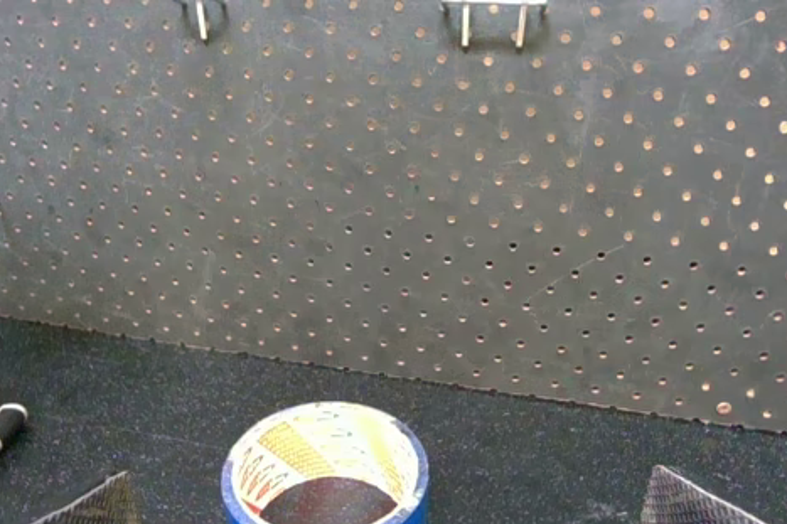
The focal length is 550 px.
- The blue tape roll at pixel (327, 502) stays where it is. Does the pegboard at pixel (615, 219) need to be moved left or right to reach it?
= left
- The blue tape roll at pixel (327, 502) is the goal: which vertical direction on screen gets the pegboard at pixel (615, 219) there?
= down
